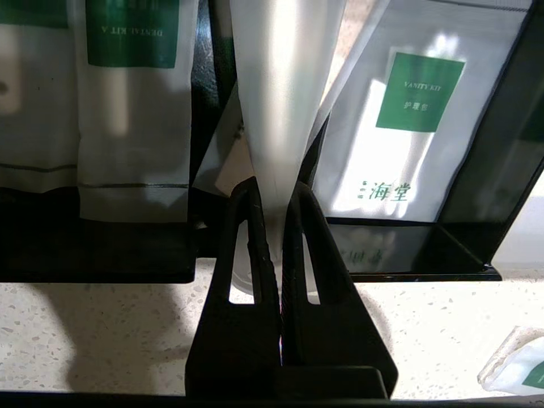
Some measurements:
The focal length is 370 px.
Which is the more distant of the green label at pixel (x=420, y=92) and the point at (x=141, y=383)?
point at (x=141, y=383)
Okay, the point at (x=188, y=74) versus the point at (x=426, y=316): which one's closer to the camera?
point at (x=188, y=74)
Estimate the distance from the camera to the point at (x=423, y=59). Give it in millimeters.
142
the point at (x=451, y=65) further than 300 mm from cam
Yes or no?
no
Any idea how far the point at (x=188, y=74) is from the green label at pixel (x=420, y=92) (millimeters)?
89
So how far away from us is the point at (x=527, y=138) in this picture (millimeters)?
148
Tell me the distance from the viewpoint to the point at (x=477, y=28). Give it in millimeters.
142
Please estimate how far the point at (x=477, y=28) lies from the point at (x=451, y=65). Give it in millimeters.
15
